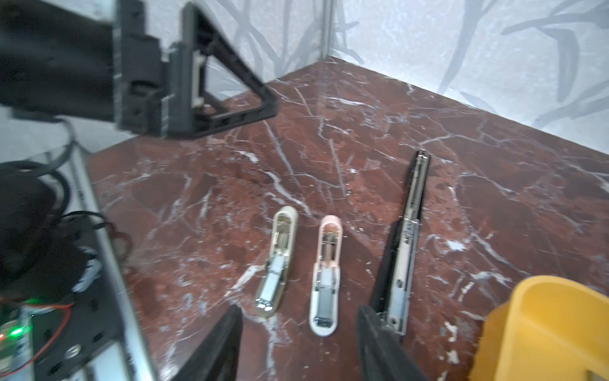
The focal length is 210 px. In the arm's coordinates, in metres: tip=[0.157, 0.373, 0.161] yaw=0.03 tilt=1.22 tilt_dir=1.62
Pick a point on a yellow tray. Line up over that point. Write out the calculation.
Yellow tray: at (544, 339)
Where the gripper would land: (302, 363)
Offset right in the image ≈ 0.239 m
Offset up in the image ≈ 0.014 m
Image right, in the arm's axes = (cos(yaw), sin(yaw)) = (cos(0.03), sin(0.03)) = (1.000, 0.030)
Image up, in the arm's axes = (-sin(yaw), cos(yaw)) = (-0.030, 1.000)
Move = offset right × image right + offset up × image up = 0.239 × (1.000, 0.030) + 0.014 × (-0.030, 1.000) = (0.239, 0.021) m
New position = tip + move = (0.157, 0.373) + (0.239, 0.021) = (0.396, 0.394) m
Distance to move = √(0.239² + 0.021²) = 0.240 m
Lined up before the move (within 0.02 m)? 0.240 ≥ 0.02, so no
